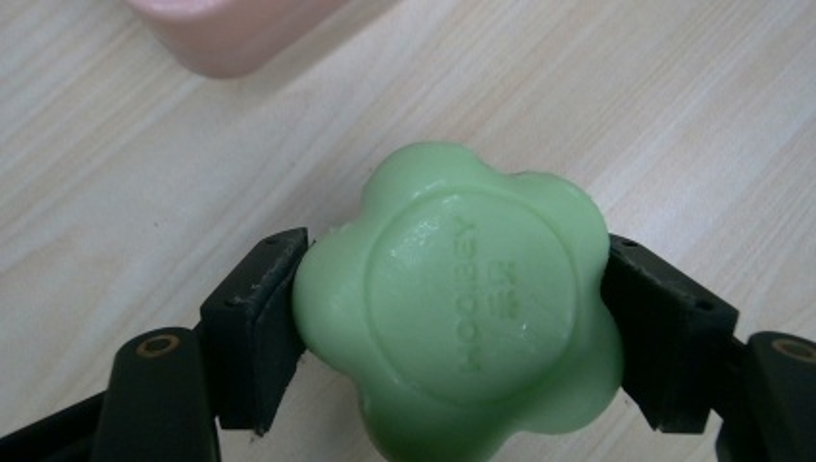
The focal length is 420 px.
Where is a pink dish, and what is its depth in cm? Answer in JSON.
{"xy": [222, 35], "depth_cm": 11.6}
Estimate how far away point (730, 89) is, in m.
0.150
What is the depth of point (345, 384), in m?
0.136
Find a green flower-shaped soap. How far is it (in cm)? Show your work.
Position in the image: (451, 312)
Edges: (298, 320), (599, 284)
Span in the image = √((599 − 298)² + (320 − 284)²) = 303 px
Physical span ≈ 5.7 cm
Distance = focal length × physical span / span in the image = 420 × 5.7 / 303 = 7.9 cm
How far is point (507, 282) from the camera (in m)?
0.072
